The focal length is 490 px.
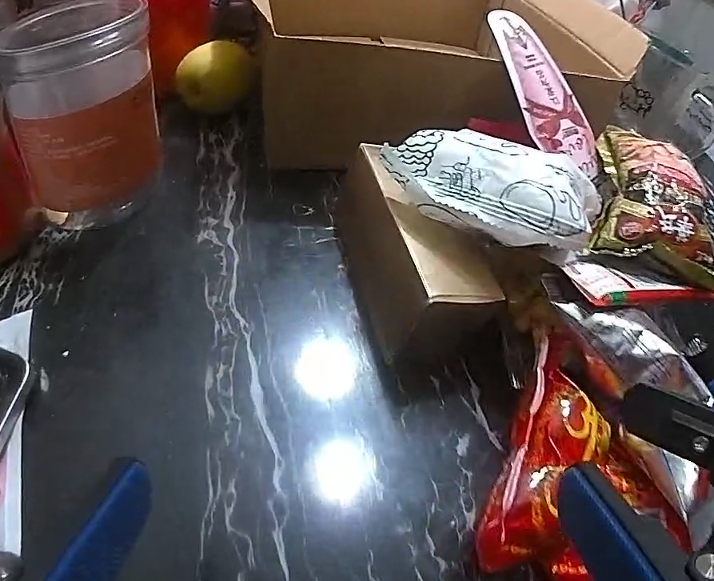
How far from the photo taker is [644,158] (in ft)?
0.695

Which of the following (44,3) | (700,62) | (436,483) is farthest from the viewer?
(700,62)

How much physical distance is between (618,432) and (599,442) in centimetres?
1.9

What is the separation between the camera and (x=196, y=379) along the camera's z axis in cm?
19.4

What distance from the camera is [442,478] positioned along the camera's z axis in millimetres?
180

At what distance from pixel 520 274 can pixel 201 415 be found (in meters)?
0.142

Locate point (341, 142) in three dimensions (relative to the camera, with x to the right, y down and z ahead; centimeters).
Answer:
(-0.9, -8.8, 28.2)

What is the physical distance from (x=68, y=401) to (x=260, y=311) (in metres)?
0.096

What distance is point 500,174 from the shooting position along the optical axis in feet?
0.573

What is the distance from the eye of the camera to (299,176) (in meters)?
0.291

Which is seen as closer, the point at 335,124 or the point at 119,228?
the point at 119,228

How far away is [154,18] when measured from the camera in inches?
11.08

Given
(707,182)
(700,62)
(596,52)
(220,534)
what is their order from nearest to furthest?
1. (220,534)
2. (596,52)
3. (707,182)
4. (700,62)

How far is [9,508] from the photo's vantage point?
0.461 ft

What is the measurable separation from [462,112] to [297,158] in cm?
10.3

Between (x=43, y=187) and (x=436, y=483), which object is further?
(x=43, y=187)

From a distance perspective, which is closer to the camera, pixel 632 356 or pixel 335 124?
pixel 632 356

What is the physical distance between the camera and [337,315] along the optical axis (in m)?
0.226

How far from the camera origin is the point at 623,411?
0.499ft

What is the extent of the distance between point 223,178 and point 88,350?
135 mm

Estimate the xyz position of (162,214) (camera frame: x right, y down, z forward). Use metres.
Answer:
(-0.108, -0.043, 0.256)

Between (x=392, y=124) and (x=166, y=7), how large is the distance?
18.2cm

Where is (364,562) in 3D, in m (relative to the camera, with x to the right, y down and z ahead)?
(0.003, 0.096, 0.155)
